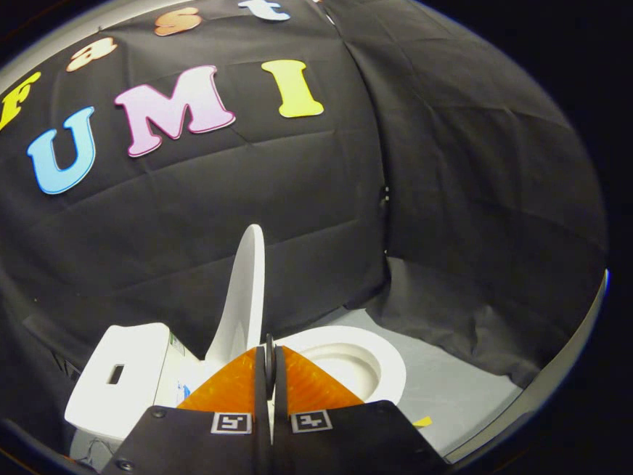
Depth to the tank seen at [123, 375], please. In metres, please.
Approximately 0.242 m.
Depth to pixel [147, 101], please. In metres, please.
Approximately 0.484 m.
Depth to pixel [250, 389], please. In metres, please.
Approximately 0.083 m.
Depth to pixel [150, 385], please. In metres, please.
Approximately 0.240 m.
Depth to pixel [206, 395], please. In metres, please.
Approximately 0.072 m.
